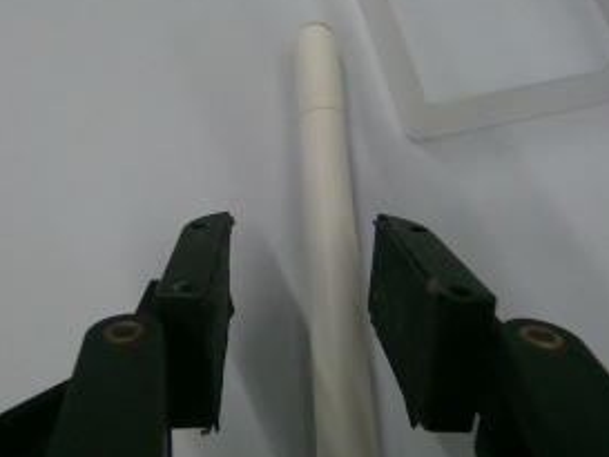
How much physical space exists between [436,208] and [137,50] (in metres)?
0.101

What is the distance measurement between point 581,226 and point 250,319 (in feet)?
0.291

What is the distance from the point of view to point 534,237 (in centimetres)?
13.2

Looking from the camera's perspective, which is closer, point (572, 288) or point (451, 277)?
point (451, 277)

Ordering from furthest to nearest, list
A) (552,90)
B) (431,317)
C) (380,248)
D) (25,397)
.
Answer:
(552,90) > (25,397) > (380,248) > (431,317)

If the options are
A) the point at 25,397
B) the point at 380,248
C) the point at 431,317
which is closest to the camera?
the point at 431,317

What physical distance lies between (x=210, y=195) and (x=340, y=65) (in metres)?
0.055

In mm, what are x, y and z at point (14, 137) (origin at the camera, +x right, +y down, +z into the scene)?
(-86, -27, 135)

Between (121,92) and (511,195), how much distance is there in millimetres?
115

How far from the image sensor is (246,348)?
0.121 m

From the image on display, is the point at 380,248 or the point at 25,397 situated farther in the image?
the point at 25,397

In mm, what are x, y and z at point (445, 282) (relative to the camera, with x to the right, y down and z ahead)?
(21, 8, 74)

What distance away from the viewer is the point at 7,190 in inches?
5.15

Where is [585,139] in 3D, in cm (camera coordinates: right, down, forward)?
(7.6, -2.5, 14.0)

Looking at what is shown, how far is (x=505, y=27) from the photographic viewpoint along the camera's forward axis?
0.491 ft

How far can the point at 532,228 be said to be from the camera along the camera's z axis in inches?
5.22

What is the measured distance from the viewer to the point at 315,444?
0.116m

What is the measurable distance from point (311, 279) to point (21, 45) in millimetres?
118

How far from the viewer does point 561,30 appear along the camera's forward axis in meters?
0.150

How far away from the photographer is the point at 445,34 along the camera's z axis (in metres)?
0.148

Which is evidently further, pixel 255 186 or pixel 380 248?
pixel 255 186

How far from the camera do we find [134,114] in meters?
0.138

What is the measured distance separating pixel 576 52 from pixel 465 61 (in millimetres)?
32
